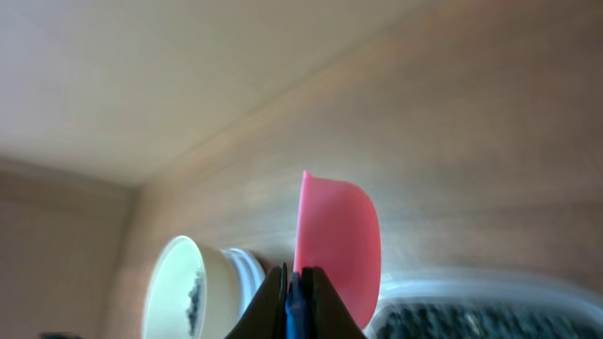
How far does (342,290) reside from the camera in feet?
0.376

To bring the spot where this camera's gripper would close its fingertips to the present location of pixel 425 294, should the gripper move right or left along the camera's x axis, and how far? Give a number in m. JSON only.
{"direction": "right", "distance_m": 0.099}

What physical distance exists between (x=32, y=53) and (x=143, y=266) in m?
0.536

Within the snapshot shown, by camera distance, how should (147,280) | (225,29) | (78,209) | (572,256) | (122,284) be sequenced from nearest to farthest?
(572,256) < (225,29) < (147,280) < (122,284) < (78,209)

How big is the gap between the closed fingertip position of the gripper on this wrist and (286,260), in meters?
0.306

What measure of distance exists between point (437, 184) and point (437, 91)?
3.64 inches

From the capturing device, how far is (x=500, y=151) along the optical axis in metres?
0.241

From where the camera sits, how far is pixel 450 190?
261 mm

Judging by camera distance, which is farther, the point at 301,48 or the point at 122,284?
the point at 122,284

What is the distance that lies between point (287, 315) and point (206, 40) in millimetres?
422

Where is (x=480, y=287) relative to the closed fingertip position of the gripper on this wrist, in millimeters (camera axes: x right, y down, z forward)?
(134, 52, 127)

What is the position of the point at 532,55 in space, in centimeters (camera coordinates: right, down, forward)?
(18.8, -9.1, 24.3)

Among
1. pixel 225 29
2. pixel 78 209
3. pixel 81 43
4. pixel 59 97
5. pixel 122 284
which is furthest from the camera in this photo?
pixel 78 209

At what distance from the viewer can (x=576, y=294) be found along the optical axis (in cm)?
18.6

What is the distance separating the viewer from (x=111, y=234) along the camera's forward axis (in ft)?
3.214

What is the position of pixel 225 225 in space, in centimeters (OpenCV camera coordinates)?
(-12.5, 9.8, 52.7)

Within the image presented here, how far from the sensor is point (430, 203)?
0.893 ft

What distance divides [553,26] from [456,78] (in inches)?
2.96

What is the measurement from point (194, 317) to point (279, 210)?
18.8 cm

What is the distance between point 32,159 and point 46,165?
0.128 ft

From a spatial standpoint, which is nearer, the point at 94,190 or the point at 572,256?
the point at 572,256

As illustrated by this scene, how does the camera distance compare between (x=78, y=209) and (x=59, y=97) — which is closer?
(x=59, y=97)

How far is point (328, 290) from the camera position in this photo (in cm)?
7.5

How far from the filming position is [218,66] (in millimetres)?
466

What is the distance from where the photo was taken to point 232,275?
1.244 feet

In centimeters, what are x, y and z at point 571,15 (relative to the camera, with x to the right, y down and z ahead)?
(20.8, -11.7, 23.1)

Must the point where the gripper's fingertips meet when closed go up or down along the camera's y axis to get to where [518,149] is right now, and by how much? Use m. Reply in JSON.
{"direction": "up", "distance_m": 0.050}
